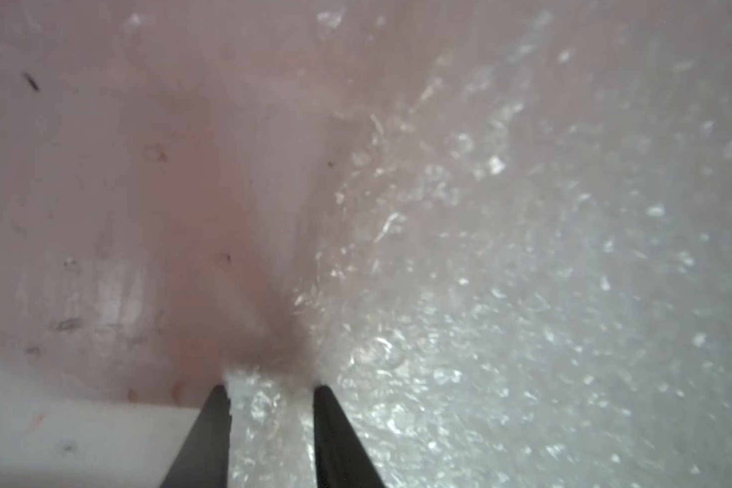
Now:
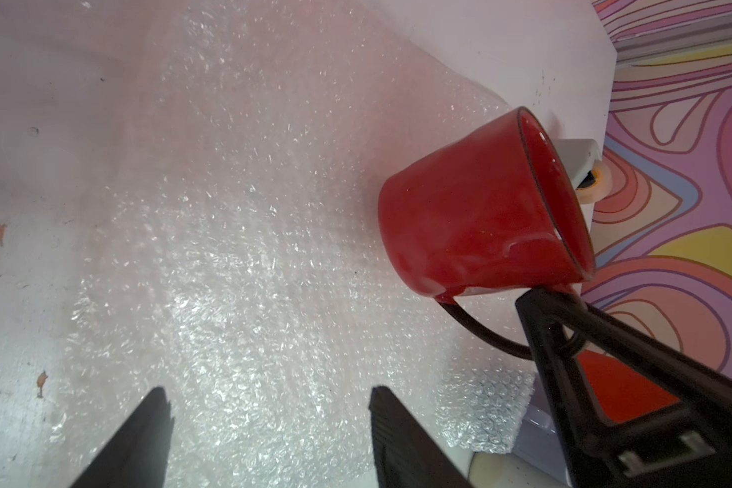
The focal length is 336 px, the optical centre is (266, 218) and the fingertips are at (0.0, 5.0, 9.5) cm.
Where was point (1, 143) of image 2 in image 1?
[181, 278]
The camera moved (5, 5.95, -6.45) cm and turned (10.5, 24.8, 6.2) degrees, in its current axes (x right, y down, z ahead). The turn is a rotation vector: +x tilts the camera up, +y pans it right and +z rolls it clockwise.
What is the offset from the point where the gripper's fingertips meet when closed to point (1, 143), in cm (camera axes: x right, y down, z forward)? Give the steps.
Match in image 1: (181, 278)
Lens distortion: small
Without the rotation = (181, 278) rotated by (-10.5, -24.8, -6.2) degrees = (-5, 391)
Disparity in y = 391 - 143 = 248 px
Pixels from centre = 391 - 218 = 173 px
Depth = (focal length × move down - pixels from centre × move ahead) / disparity = (336 × 5.95 - 173 × (-6.45)) / 248 = (1999.2 - (-1115.85)) / 248 = 3115.05 / 248 = 12.6 cm
Right of the camera ≈ -10.0 cm
Down from the camera ≈ -2.6 cm
Offset = (right, down, depth) - fingertips = (-10.0, -2.6, 12.6) - (0.0, 5.0, 9.5) = (-10.0, -7.6, 3.1) cm
Would the fingertips close on that exact spot? no
